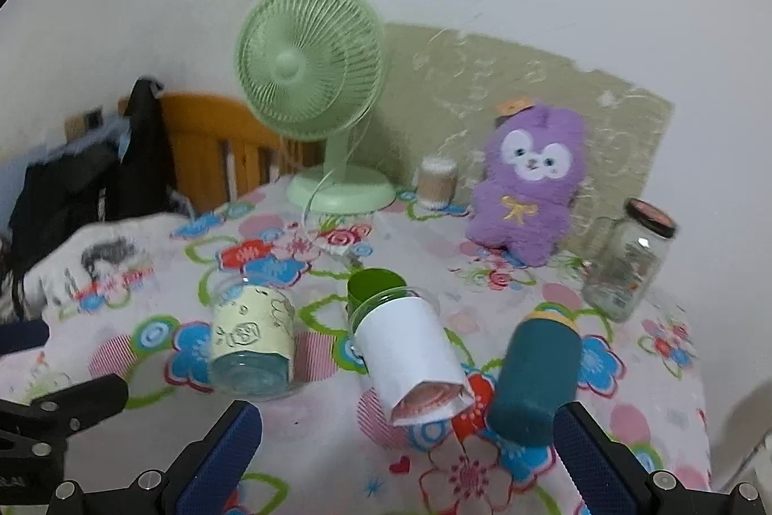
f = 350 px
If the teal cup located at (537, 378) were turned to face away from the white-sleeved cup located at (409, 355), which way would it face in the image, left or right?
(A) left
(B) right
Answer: B
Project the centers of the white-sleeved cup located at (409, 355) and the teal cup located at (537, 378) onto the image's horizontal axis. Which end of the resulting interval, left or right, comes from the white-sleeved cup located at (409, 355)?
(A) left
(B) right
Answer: A
